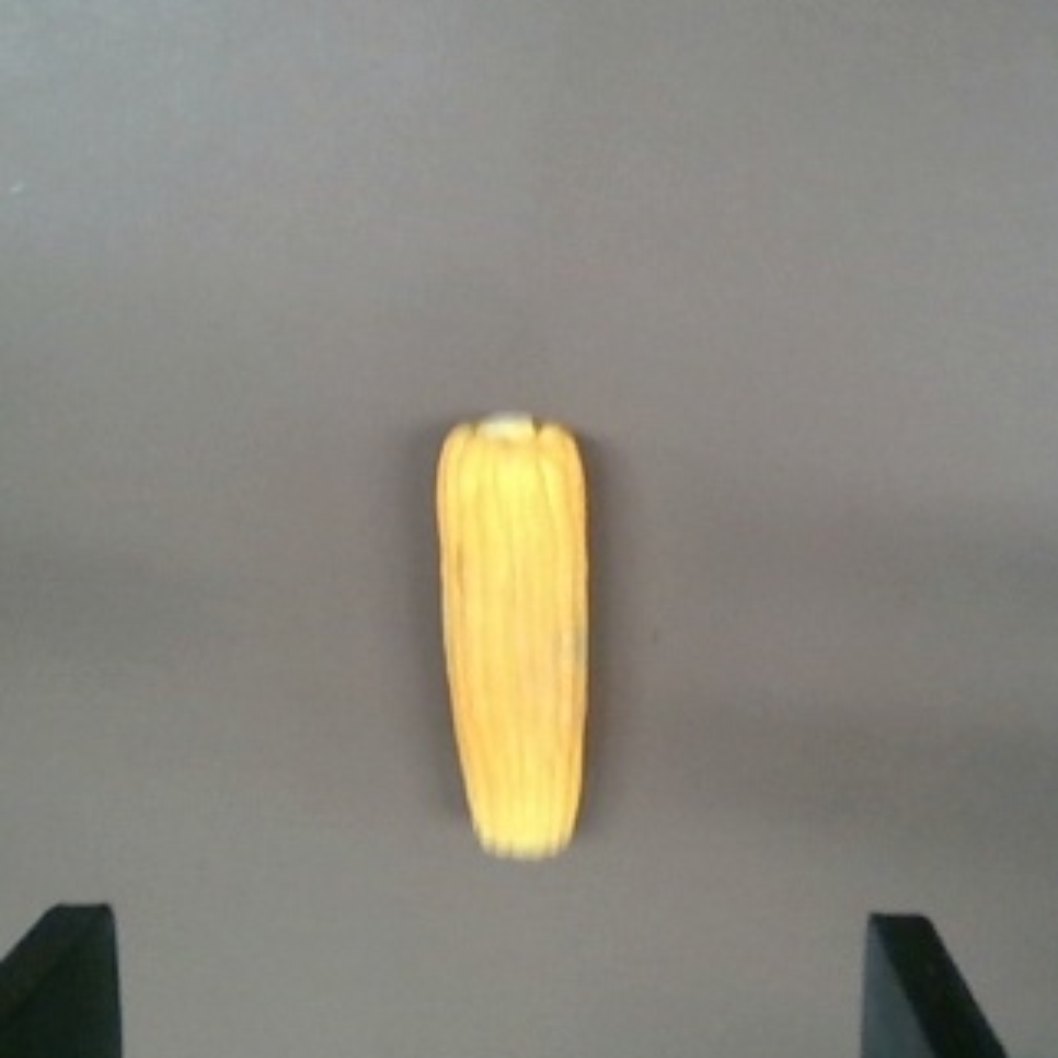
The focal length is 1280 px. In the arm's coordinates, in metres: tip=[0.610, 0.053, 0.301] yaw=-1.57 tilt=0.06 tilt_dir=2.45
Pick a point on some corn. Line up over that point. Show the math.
Corn: at (507, 494)
Going straight down, the gripper lands at: (575, 531)
Offset right in the picture ≈ -0.021 m
Offset up in the picture ≈ 0.014 m
Picture right, in the arm's axes = (cos(yaw), sin(yaw)) = (cos(-1.57), sin(-1.57)) = (0.001, -1.000)
Picture up, in the arm's axes = (-sin(yaw), cos(yaw)) = (1.000, 0.001)
Move = offset right · picture right + offset up · picture up = -0.021 · (0.001, -1.000) + 0.014 · (1.000, 0.001) = (0.014, 0.021) m
Target = tip + move = (0.610, 0.053) + (0.014, 0.021) = (0.624, 0.074) m
Distance to move = √(0.014² + 0.021²) = 0.025 m
Lined up before moving (within 0.02 m)? 0.025 ≥ 0.02, so no
